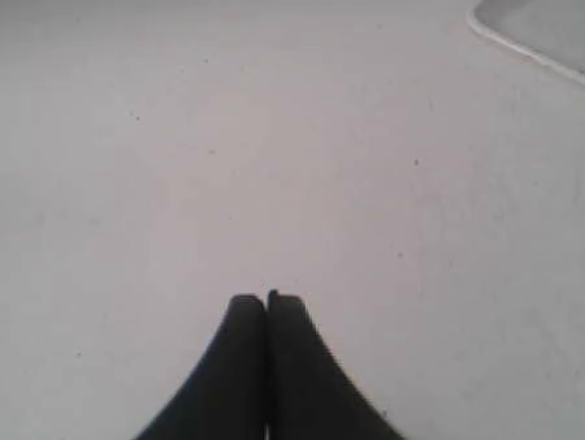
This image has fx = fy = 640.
Query: pixel (529,369) or pixel (235,77) nearer to camera
Tell me briefly.
Result: Pixel (529,369), it seems.
Query: i need the depth for pixel (447,147)
Tell me briefly.
Result: 365 mm from the camera.
Query: Identify whichever of pixel (464,324) and pixel (547,103) lies farther from the camera. Answer in a sentence.
Result: That's pixel (547,103).
Query: What's the camera's distance to pixel (401,94)? Tell me briefly.
Result: Looks like 400 mm.
